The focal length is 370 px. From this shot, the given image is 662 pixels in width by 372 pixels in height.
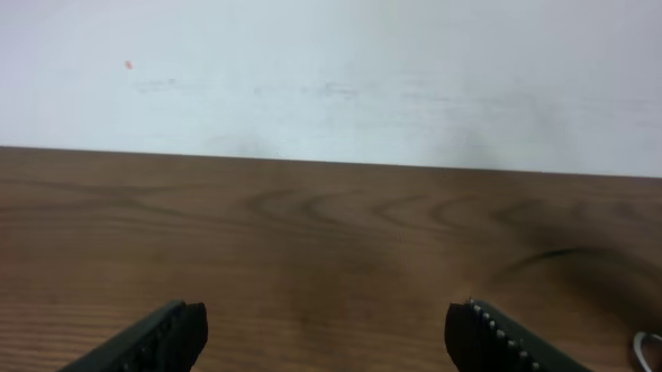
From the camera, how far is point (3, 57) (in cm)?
49.7

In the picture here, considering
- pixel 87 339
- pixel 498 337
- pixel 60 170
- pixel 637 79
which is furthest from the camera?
pixel 60 170

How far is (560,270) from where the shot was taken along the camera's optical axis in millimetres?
529

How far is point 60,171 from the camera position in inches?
22.88

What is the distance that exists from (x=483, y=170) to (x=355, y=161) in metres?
0.233

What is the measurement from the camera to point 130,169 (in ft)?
1.956

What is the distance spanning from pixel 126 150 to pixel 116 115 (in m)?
0.074

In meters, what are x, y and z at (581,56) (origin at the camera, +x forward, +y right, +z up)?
(0.497, 0.341, 0.176)

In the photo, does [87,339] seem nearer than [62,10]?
Yes

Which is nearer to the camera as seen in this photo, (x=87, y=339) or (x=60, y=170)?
(x=87, y=339)

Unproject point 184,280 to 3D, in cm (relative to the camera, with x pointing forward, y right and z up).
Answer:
(47.5, -19.2, -12.4)

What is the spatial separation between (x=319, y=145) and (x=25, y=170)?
1.560ft

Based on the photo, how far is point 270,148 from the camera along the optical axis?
61.8 cm

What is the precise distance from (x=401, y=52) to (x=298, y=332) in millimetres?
384

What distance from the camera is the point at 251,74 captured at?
515 mm

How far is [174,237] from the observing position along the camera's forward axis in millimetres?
517

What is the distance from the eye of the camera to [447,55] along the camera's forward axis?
49.5cm

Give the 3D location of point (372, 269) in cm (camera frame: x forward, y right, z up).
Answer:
(50.8, 5.8, -11.6)

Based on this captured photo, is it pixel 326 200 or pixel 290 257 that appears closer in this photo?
pixel 290 257

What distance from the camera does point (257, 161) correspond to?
63.0cm

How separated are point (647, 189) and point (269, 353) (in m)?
0.710

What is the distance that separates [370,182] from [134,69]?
39.1 centimetres

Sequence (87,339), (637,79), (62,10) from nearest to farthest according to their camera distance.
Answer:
(87,339), (62,10), (637,79)
